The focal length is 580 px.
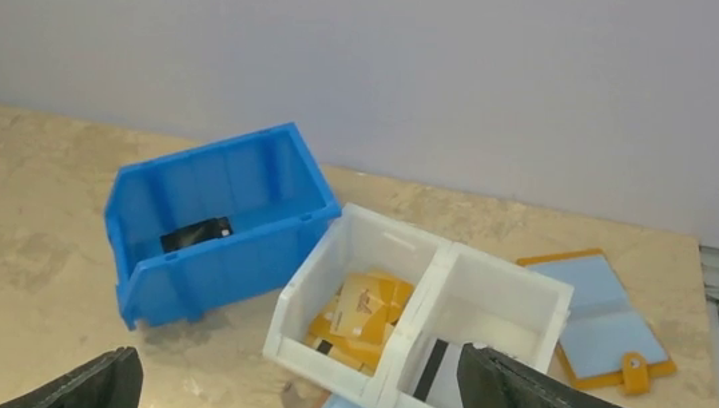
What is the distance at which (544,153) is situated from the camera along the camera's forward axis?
0.693m

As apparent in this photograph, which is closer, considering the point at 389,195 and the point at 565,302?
the point at 565,302

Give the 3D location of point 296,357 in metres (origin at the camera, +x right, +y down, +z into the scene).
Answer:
(-0.061, 0.147, 0.546)

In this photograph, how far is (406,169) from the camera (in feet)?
2.522

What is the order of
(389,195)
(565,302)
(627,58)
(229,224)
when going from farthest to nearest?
1. (389,195)
2. (229,224)
3. (627,58)
4. (565,302)

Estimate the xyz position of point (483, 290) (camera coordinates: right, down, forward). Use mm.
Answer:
(124, 88, 598)

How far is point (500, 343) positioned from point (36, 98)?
0.761 m

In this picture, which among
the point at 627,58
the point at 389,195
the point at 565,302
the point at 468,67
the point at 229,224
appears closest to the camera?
the point at 565,302

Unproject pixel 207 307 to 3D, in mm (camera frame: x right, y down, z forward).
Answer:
(-166, 113, 620)

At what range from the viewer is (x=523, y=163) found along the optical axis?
2.334 ft

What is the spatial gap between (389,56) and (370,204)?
18.6 centimetres

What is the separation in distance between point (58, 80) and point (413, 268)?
59.5cm

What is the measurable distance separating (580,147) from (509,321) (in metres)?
0.215

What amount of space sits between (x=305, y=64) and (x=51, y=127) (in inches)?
16.91

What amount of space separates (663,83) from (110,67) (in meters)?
0.670

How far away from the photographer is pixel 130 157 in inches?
31.38

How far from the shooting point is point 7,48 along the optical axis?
807 millimetres

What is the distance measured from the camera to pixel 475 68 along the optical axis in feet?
2.103

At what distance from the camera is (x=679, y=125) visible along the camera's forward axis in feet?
2.046

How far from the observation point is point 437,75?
660 millimetres

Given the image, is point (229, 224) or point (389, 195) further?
point (389, 195)

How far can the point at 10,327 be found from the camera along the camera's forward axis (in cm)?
60.4

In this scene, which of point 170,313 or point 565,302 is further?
point 170,313
